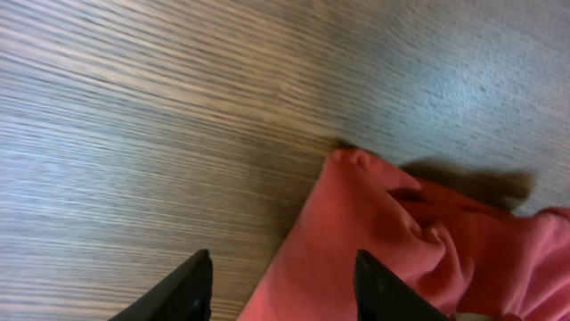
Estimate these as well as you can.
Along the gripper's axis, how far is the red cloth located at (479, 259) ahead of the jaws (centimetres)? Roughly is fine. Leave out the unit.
4
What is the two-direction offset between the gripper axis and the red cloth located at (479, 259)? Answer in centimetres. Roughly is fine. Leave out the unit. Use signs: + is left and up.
-10, -4
